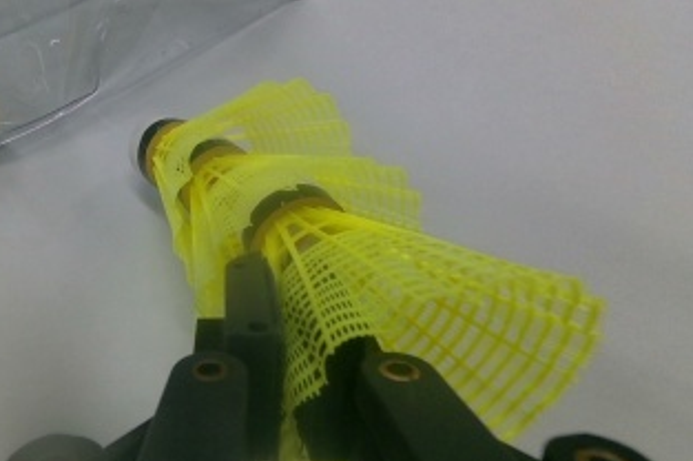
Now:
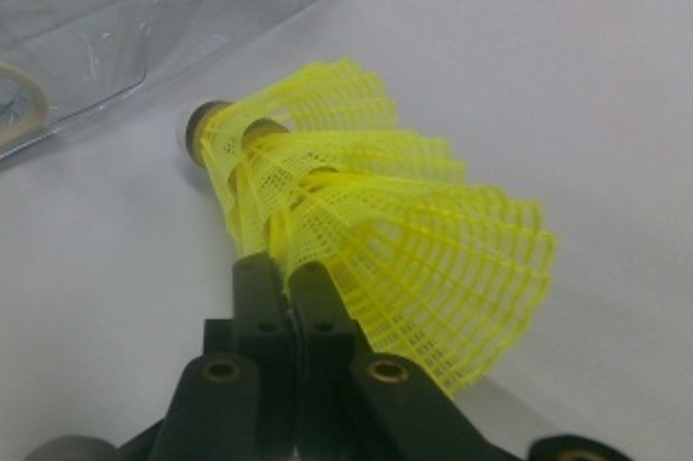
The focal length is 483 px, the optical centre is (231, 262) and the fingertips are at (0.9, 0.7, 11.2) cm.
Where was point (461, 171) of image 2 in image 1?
[417, 202]
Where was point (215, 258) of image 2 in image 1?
[167, 279]
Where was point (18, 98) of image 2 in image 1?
out of view
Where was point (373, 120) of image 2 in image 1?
[327, 142]
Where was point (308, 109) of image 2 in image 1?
[263, 129]
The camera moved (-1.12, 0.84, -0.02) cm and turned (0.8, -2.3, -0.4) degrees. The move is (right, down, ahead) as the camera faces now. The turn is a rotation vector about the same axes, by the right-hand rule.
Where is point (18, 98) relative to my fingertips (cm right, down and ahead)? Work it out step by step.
In image 1: out of view, so can't triangulate
Depth by eye ≈ 24.0 cm
Right of the camera = (x − centre x) × depth / focal length = (18 − 231) × 24.0 / 483 = -10.6 cm
Down from the camera = (y − centre y) × depth / focal length = (98 − 262) × 24.0 / 483 = -8.1 cm
From the fingertips = (right, down, depth) − fingertips = (-10.6, -8.1, 24.0) − (0.9, 0.7, 11.2) = (-11.5, -8.8, 12.8) cm
Between the fingers? no
